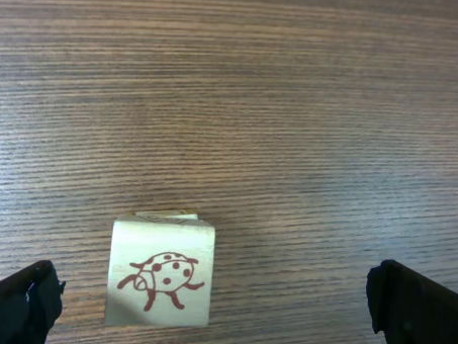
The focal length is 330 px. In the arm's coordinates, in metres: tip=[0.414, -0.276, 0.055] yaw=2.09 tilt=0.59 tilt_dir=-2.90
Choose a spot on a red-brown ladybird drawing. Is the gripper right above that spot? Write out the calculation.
Red-brown ladybird drawing: pixel (163, 284)
Where the gripper would land: (213, 276)
Offset right in the image ≈ -0.015 m
Offset up in the image ≈ -0.002 m
Image right, in the arm's axes = (cos(yaw), sin(yaw)) = (cos(2.09), sin(2.09)) = (-0.496, 0.868)
Image up, in the arm's axes = (-sin(yaw), cos(yaw)) = (-0.868, -0.496)
Move = offset right × image right + offset up × image up = -0.015 × (-0.496, 0.868) + (-0.002) × (-0.868, -0.496) = (0.009, -0.012) m
Target = tip + move = (0.414, -0.276) + (0.009, -0.012) = (0.423, -0.288) m
Length of the move = √(0.009² + (-0.012)²) = 0.015 m
Lined up (within 0.02 m)? 0.015 < 0.02, so yes
